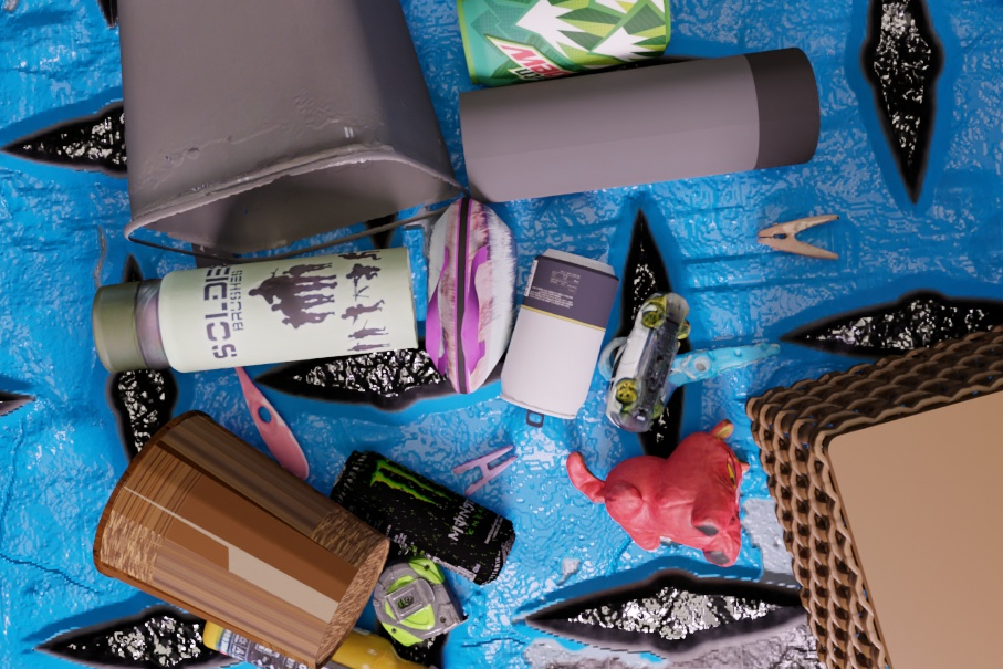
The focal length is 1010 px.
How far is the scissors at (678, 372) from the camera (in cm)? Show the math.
Edges: (604, 347), (778, 353)
True span across the view: about 13.0 cm
Apparent span = sqrt((778 - 604)^2 + (353 - 347)^2) = 174 px
Depth = focal length * true span / apparent span = 1010 * 13.0 / 174 = 75.5 cm
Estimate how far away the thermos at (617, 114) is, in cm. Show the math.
Edges: (463, 148), (818, 103)
True span across the view: about 25.7 cm
Apparent span = sqrt((818 - 463)^2 + (148 - 103)^2) = 358 px
Depth = focal length * true span / apparent span = 1010 * 25.7 / 358 = 72.5 cm
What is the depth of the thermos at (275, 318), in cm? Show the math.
Edges: (92, 331), (413, 298)
True span across the view: about 23.8 cm
Apparent span = sqrt((413 - 92)^2 + (331 - 298)^2) = 323 px
Depth = focal length * true span / apparent span = 1010 * 23.8 / 323 = 74.4 cm
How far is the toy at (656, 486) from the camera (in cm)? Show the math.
Edges: (567, 469), (748, 469)
True span across the view: about 13.3 cm
Apparent span = 748 - 567 = 181 px
Depth = focal length * true span / apparent span = 1010 * 13.3 / 181 = 74.2 cm
